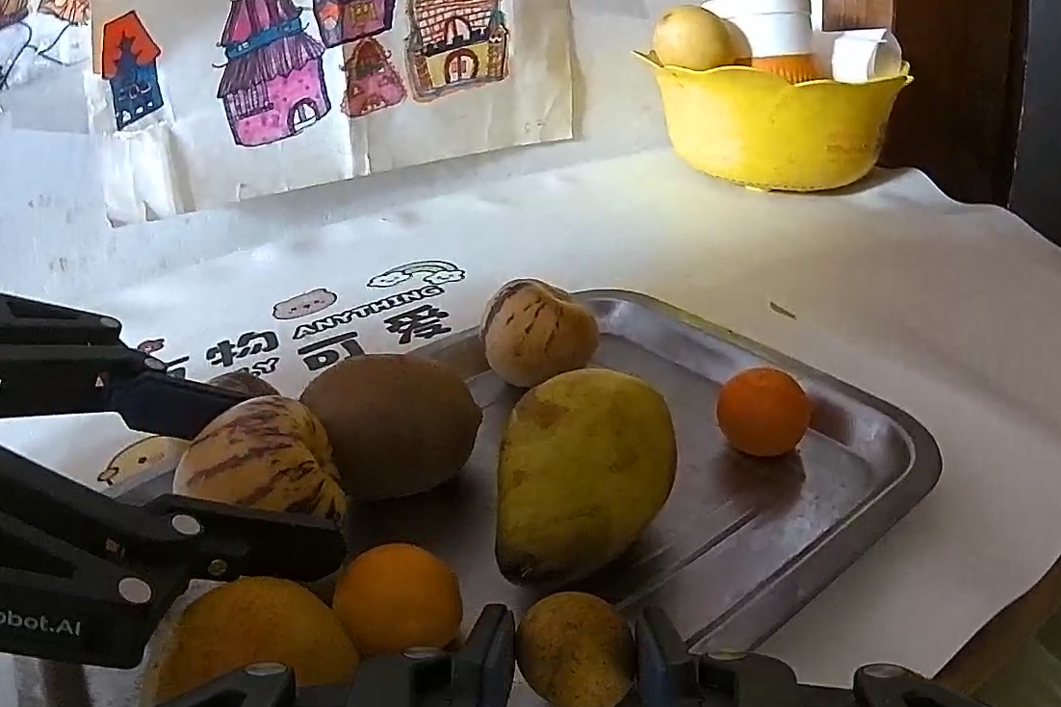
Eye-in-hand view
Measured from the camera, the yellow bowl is 43.9 centimetres away.
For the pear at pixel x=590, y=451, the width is 4.8 centimetres.
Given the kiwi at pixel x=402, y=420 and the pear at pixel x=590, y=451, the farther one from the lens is the kiwi.
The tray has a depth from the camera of 21.7 centimetres.
